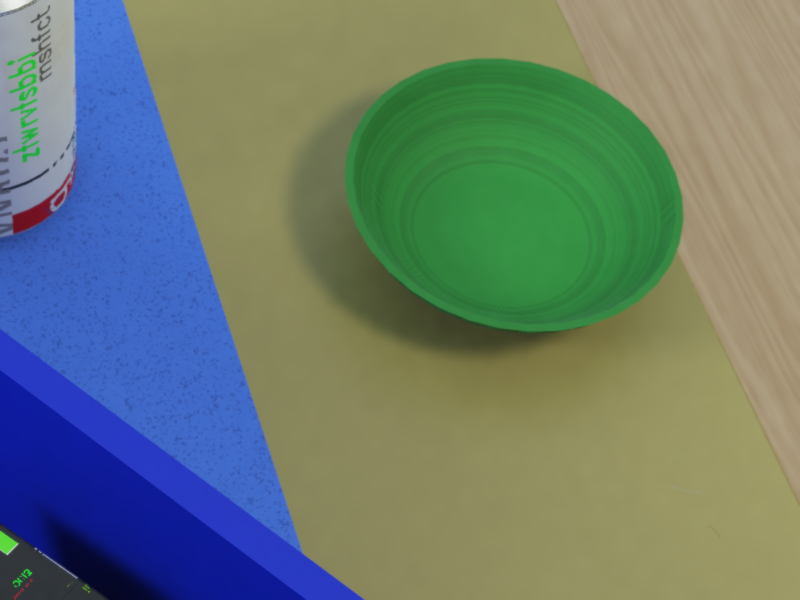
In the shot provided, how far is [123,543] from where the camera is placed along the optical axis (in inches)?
19.59

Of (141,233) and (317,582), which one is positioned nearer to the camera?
(317,582)

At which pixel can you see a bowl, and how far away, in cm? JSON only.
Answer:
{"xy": [513, 195], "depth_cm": 67.8}

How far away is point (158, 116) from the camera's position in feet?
2.23

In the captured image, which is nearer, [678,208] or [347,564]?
[347,564]

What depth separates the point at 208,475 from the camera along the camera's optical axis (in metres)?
0.60

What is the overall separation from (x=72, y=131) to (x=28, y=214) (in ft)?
0.11

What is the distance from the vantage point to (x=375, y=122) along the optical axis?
65.7cm

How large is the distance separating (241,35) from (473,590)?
250 millimetres

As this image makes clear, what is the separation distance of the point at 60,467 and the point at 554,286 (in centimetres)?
23.0

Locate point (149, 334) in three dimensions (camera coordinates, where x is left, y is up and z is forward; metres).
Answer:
(0.087, -0.012, 0.626)

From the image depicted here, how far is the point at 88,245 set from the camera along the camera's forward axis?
0.64 m

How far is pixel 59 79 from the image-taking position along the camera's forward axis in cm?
59.1

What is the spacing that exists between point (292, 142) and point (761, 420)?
0.79 metres

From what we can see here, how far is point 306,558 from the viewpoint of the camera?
453 mm

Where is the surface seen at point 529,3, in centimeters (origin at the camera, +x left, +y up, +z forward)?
(-5.4, 12.3, 74.2)

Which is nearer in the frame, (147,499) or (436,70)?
(147,499)

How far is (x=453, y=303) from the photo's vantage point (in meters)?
0.64
